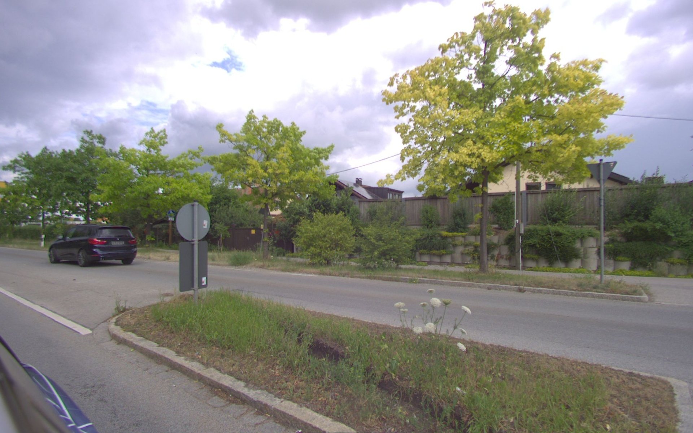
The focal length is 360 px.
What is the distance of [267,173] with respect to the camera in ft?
47.1

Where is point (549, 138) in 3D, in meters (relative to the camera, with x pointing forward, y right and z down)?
(8.26, 4.78, -1.71)

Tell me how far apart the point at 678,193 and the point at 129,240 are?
20171 millimetres

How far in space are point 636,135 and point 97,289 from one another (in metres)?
13.4

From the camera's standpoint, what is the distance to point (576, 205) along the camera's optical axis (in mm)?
15530

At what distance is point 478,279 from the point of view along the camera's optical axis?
923cm

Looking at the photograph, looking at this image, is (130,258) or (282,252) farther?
(282,252)

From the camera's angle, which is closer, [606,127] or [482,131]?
[606,127]

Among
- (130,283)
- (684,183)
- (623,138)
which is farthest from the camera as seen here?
(684,183)

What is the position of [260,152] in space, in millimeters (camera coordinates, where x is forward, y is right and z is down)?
(15374, -3461, -2621)

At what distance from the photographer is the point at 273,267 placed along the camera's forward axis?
41.2 ft

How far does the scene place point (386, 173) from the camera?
1030cm

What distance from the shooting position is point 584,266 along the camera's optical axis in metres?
13.0

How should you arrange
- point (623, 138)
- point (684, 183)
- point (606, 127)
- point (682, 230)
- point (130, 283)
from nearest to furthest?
point (606, 127), point (623, 138), point (130, 283), point (682, 230), point (684, 183)

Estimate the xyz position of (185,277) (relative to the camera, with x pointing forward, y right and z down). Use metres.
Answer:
(11.08, -4.79, 1.87)

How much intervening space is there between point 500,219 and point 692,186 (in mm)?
6655

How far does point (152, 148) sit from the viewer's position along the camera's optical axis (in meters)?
20.5

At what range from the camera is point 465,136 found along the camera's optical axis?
441 inches

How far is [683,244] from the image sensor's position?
11.8 meters

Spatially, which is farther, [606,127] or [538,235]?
[538,235]

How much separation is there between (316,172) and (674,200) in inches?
531

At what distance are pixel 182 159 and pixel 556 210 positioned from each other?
19.6 meters

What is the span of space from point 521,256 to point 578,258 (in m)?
1.86
